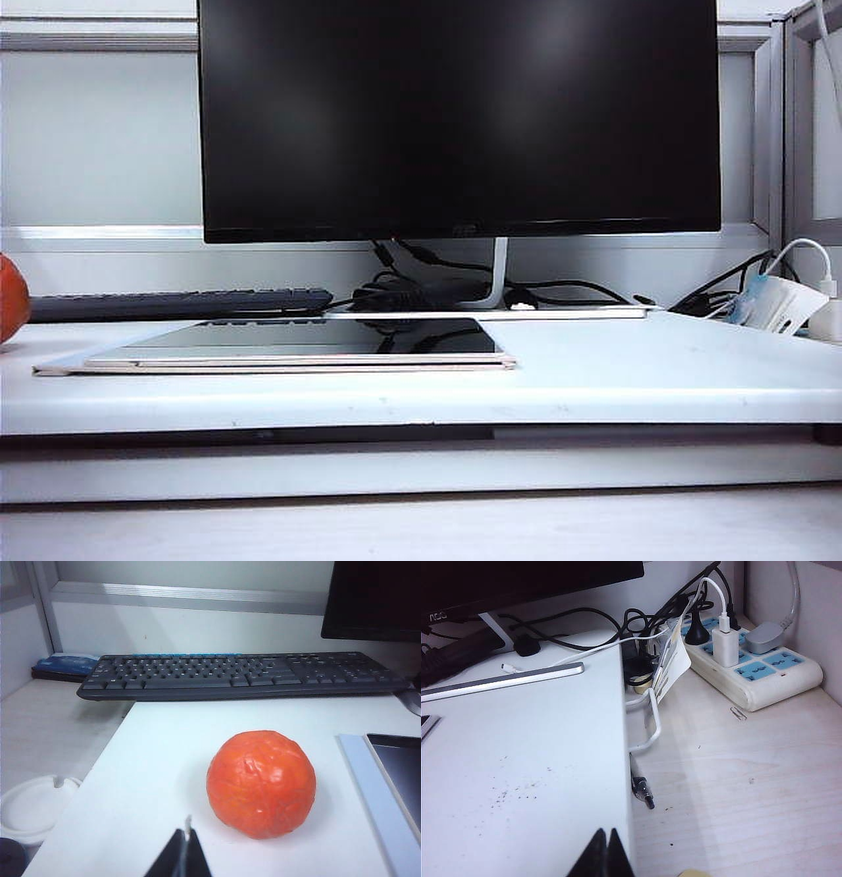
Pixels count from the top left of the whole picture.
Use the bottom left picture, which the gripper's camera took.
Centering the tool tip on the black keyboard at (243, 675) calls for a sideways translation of 4 cm to the right.
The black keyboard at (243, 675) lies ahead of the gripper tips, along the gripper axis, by 32 cm.
